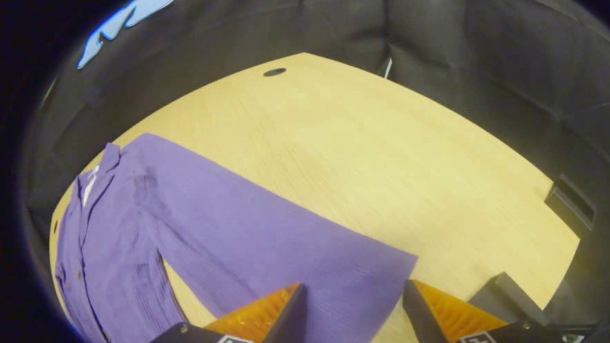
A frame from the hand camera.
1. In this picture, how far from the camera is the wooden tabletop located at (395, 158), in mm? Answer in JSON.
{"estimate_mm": 194}
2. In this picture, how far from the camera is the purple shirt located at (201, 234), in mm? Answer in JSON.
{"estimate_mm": 177}
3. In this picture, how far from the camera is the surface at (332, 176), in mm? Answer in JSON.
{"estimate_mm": 191}
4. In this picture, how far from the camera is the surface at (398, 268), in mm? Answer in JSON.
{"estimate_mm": 122}
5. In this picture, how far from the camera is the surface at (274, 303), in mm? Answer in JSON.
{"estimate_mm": 99}
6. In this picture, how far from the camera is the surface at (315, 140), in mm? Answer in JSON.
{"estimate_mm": 235}
